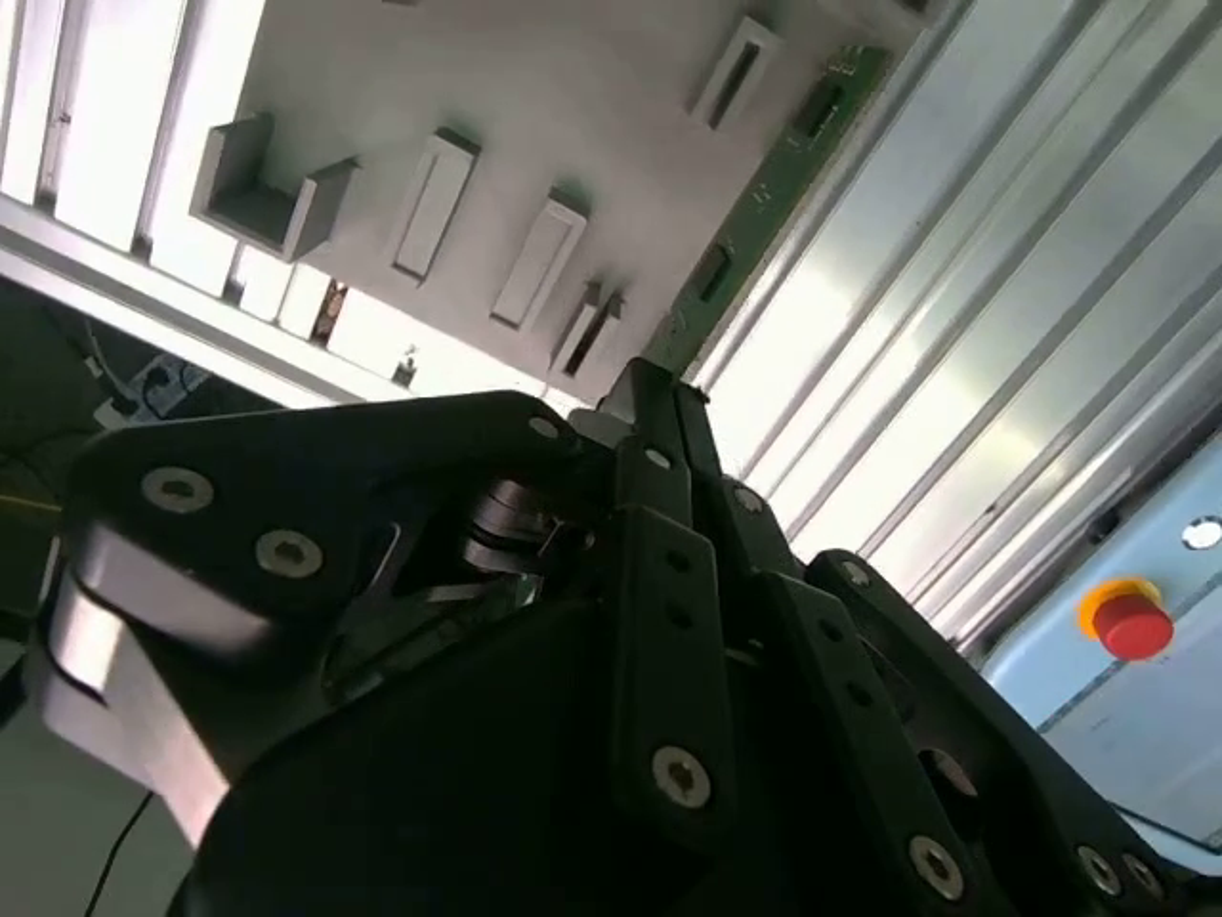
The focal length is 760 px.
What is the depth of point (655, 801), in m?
0.061
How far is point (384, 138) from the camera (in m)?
0.285
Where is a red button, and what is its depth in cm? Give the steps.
Location: (1135, 629)
Endpoints: (1108, 650), (1156, 603)
Size in the image = sqrt((1156 - 1108)^2 + (650 - 603)^2) = 67 px
Physical size ≈ 2.9 cm
Depth = focal length * physical size / size in the image = 760 * 2.9 / 67 = 32.9 cm
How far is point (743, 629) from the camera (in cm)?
10.4
